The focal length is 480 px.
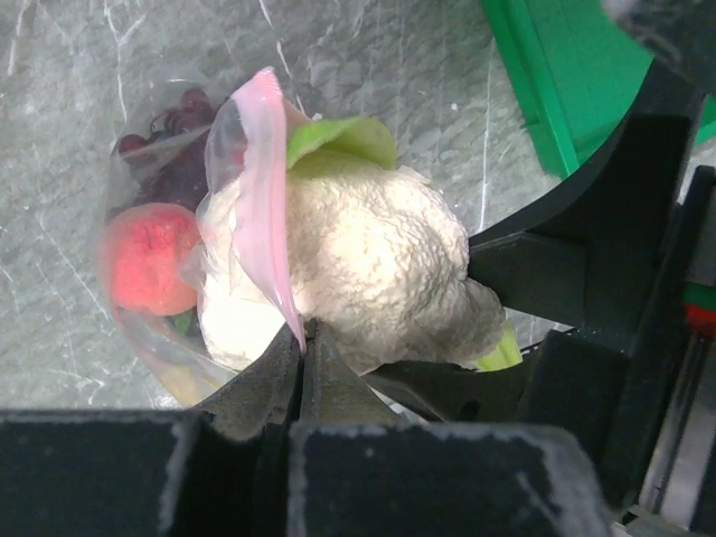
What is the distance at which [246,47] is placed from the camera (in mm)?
362

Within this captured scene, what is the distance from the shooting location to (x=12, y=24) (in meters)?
0.334

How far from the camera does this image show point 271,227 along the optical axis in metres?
0.130

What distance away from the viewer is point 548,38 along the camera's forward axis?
0.394 meters

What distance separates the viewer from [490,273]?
0.171 m

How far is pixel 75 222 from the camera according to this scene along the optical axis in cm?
36.8

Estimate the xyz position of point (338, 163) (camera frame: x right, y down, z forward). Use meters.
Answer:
(-0.007, -0.034, 0.156)

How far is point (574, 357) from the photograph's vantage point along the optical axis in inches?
3.19

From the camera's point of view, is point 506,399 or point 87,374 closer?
point 506,399

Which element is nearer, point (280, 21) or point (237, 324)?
point (237, 324)

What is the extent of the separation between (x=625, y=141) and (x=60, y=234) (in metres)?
0.393

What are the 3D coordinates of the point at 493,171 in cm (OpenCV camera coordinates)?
(11.3, -8.1, 41.2)

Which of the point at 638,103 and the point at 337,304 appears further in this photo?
the point at 337,304

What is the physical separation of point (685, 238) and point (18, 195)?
16.65 inches

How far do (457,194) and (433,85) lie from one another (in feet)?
0.293

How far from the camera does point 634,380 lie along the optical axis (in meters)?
0.078

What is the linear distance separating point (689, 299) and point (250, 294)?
11.2 centimetres

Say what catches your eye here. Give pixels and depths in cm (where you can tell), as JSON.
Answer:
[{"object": "zip-top bag", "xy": [135, 326]}, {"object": "zipper", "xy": [262, 191], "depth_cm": 13.4}]
